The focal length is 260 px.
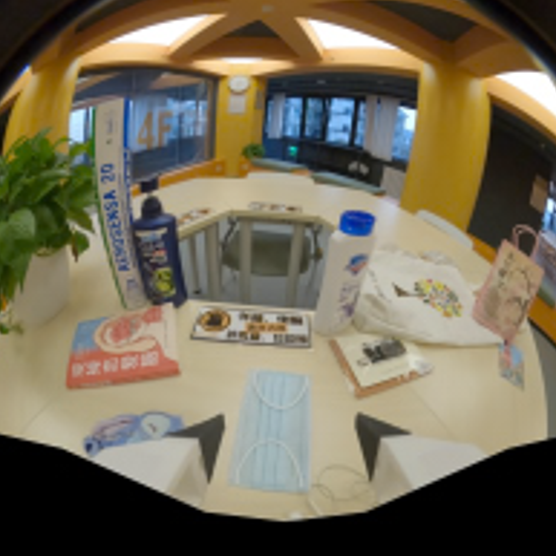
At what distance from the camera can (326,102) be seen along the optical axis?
14.460 ft

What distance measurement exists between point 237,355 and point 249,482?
7.68 inches

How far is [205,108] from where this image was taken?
12.157 ft

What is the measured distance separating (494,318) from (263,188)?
1.102 meters

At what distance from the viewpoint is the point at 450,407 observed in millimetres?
285

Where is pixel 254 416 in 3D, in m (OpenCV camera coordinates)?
(-0.031, 0.175, 0.285)

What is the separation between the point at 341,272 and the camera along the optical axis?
35.3 centimetres

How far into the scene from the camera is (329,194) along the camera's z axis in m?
1.215

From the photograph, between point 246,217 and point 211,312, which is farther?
point 246,217

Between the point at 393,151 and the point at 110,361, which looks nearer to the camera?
the point at 110,361

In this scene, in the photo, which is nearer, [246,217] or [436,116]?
[246,217]

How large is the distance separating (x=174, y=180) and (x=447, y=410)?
3806 millimetres

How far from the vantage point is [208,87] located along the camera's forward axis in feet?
11.263

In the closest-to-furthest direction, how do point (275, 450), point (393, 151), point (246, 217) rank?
point (275, 450) → point (246, 217) → point (393, 151)

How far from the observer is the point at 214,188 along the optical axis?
117.0 centimetres

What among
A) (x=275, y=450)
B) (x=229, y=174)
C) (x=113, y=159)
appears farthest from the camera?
(x=229, y=174)

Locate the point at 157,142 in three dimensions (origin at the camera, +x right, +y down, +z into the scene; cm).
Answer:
(-184.5, -209.9, 310.0)

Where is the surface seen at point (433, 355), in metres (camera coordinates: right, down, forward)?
(0.285, 0.138, 0.382)

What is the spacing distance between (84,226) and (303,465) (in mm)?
544

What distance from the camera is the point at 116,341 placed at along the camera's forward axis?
0.348 metres

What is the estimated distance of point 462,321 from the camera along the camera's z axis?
45.3cm

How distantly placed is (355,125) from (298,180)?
405.1 cm

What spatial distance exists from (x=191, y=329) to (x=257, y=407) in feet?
0.602
